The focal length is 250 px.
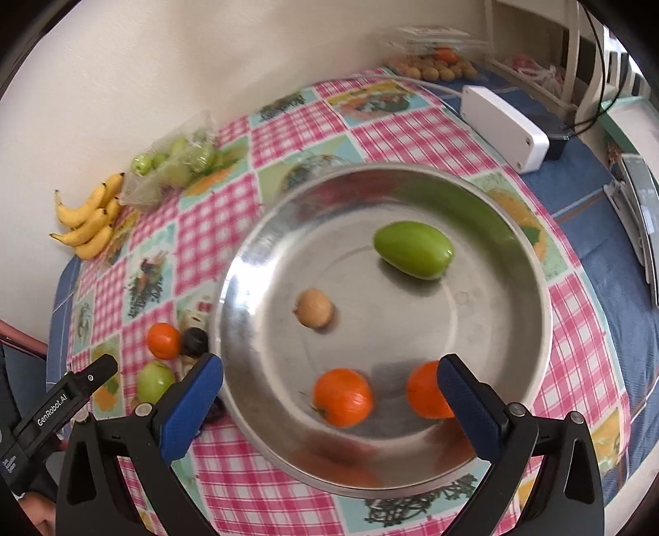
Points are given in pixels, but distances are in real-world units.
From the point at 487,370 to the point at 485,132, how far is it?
243mm

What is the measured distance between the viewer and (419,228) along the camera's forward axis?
6.13 inches

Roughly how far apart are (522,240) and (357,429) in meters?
0.168

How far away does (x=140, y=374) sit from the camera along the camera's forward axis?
17.8cm

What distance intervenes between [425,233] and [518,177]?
14.9 centimetres

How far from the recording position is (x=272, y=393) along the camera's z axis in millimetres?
170

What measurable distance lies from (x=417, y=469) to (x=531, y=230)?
0.202m

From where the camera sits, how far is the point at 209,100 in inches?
12.74

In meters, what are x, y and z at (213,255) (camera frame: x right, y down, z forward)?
(-0.121, -0.030, 0.246)

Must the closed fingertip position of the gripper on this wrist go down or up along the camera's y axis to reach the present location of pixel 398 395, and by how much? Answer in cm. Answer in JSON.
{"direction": "down", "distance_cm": 3.8}

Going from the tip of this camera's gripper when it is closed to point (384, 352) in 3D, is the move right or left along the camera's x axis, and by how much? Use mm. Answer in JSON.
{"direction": "right", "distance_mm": 37}

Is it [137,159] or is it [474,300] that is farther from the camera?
[137,159]

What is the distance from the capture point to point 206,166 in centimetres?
30.5

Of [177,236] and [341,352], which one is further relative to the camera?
[177,236]

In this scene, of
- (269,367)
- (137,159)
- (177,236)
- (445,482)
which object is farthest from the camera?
(137,159)

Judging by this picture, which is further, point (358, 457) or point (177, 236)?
point (177, 236)

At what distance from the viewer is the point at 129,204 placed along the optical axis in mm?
294

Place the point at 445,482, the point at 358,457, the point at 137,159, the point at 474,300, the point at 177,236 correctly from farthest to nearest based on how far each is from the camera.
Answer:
the point at 137,159
the point at 177,236
the point at 474,300
the point at 358,457
the point at 445,482

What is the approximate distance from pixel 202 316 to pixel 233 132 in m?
0.316

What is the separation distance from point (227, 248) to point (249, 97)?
311mm

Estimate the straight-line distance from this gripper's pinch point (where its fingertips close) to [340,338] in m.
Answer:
0.050

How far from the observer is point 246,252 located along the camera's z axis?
0.637 ft

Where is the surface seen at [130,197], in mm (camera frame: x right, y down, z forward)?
(-300, -131, 279)

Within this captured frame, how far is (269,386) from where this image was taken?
0.173 m

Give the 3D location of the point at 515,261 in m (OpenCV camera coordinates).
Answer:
(0.127, -0.015, 0.137)

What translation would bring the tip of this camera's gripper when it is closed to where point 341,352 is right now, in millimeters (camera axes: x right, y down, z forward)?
(8, 12, 45)

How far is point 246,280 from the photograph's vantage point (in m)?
0.196
